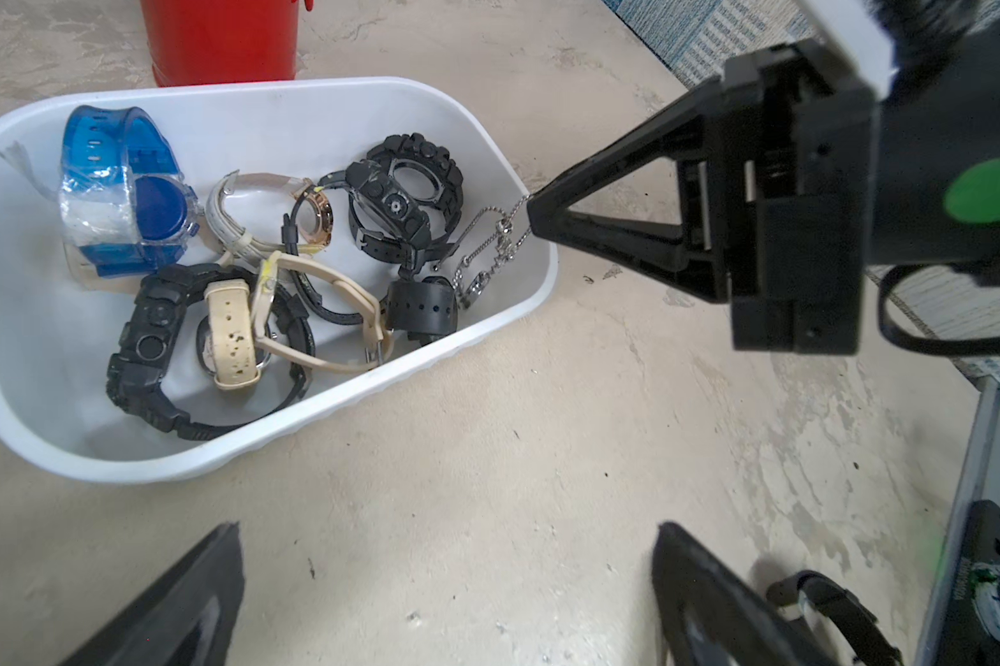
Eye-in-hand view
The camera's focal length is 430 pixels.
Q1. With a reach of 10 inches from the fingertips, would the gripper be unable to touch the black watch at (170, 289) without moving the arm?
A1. No

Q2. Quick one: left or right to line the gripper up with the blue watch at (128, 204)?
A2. Left

